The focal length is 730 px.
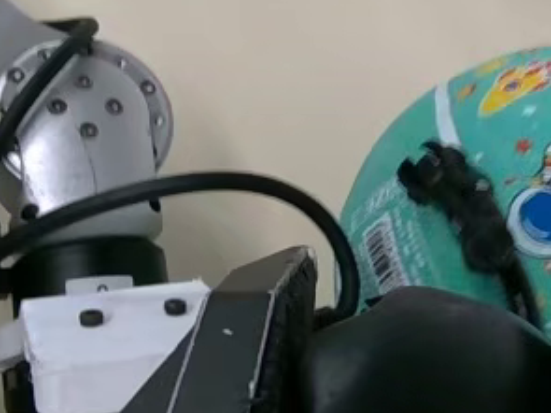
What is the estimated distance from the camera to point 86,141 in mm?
244

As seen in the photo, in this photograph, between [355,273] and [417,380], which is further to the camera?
[355,273]

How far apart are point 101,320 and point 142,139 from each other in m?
0.080

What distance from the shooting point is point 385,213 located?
22.9cm

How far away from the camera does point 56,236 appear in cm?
23.4

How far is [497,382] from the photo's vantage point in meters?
0.076

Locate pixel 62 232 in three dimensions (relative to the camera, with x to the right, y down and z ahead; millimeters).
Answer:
(-65, 8, 234)

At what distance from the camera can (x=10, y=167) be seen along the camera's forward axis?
0.241 metres

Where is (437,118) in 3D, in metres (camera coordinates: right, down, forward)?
(0.055, -0.029, 0.241)

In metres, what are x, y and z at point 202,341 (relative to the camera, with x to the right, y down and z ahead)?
(-0.007, 0.013, 0.074)

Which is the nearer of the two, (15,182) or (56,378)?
(56,378)

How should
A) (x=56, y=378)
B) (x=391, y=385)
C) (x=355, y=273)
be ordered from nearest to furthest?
1. (x=391, y=385)
2. (x=56, y=378)
3. (x=355, y=273)

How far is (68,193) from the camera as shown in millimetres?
238

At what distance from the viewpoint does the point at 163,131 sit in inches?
10.36

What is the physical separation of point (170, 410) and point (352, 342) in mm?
23

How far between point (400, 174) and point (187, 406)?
0.516ft

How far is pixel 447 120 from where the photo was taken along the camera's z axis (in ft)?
0.776

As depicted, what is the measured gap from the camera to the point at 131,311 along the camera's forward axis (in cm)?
19.5

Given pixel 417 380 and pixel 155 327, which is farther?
pixel 155 327

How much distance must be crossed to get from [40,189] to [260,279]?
0.168m

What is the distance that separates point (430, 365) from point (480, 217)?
12.7 centimetres

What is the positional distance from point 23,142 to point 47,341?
82mm

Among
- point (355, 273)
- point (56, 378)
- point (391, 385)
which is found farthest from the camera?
point (355, 273)
